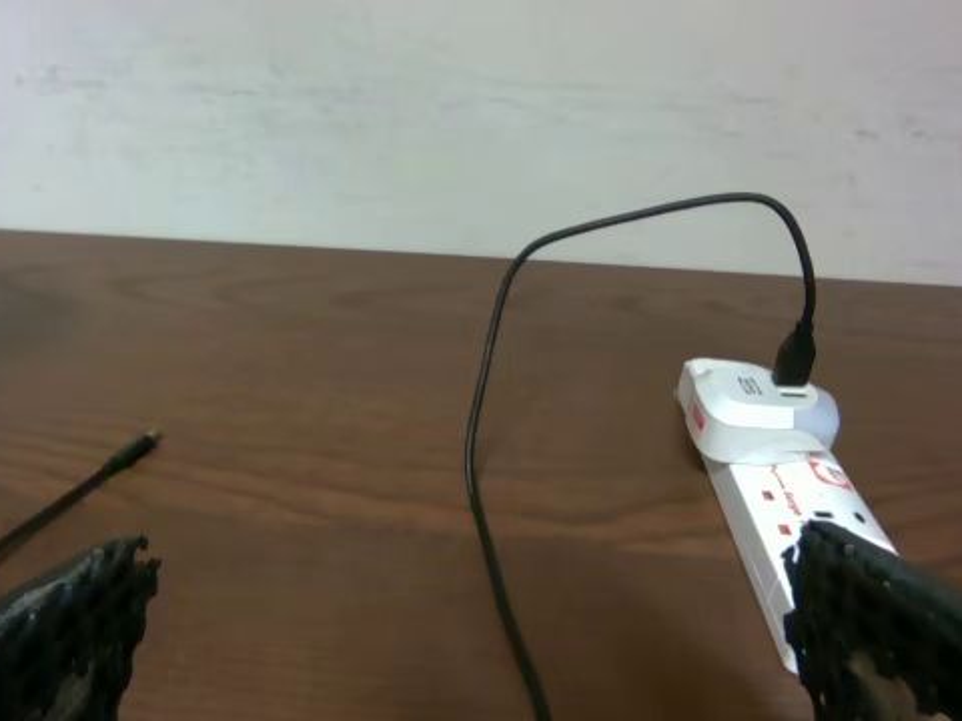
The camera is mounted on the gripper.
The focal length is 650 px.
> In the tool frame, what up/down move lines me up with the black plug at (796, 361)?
down: 7.5 centimeters
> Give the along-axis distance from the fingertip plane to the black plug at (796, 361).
about 24.5 centimeters
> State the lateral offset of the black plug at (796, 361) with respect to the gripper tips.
right: 18.4 centimeters
